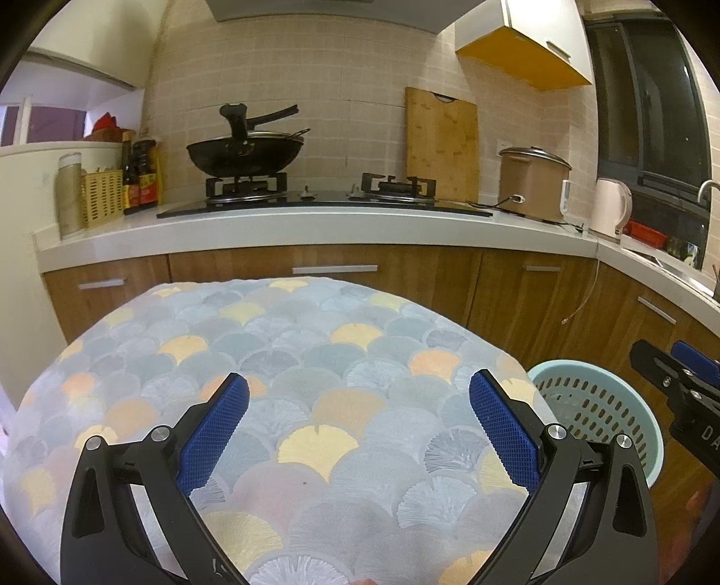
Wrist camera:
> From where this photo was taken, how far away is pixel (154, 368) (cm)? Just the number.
22
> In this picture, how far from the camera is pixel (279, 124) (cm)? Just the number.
80
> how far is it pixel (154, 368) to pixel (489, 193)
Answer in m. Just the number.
1.24
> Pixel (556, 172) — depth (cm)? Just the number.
66
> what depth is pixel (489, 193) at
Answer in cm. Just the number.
104
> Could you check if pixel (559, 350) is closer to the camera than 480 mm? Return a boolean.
False
